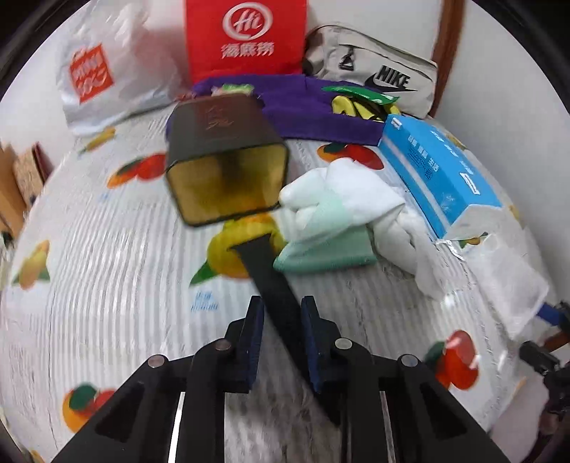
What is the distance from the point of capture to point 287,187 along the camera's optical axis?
14.5cm

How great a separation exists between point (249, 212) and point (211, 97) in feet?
0.416

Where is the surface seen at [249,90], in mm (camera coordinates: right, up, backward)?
(-50, 249, -281)

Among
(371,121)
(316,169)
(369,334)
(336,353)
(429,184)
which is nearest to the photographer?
(336,353)

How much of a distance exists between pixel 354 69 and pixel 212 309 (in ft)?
1.578

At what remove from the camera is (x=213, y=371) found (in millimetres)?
61

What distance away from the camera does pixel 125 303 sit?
0.119 m

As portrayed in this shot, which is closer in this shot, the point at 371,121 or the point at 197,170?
the point at 197,170

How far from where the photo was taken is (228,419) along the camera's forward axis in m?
0.090

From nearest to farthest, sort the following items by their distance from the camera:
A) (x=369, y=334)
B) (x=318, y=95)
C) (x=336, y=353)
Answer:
(x=336, y=353)
(x=369, y=334)
(x=318, y=95)

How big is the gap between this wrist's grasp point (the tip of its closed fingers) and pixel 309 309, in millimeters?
31

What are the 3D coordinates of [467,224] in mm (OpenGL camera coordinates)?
(177, 22, -151)

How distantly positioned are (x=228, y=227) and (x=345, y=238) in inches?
3.36

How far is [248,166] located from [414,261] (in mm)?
136

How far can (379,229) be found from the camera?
0.474 feet

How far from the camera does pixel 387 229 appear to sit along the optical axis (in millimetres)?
144

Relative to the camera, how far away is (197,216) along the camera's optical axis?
0.151m

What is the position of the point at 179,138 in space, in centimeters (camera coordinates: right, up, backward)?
(-6.9, 7.3, -12.4)

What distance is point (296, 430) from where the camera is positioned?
0.089 m

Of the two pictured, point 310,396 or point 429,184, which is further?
point 429,184

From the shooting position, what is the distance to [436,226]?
0.567 feet

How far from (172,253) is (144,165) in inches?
5.41

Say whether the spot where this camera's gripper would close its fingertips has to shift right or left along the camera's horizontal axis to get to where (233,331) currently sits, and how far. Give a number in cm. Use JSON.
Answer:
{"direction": "left", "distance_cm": 2.0}

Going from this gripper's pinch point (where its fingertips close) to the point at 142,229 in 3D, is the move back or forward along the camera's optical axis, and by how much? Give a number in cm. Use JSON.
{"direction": "forward", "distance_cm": 2.4}

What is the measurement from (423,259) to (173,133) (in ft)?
0.695

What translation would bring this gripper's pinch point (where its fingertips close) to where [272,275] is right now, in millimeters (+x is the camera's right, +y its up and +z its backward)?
(-5, 17, -11)

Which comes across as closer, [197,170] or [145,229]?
[197,170]
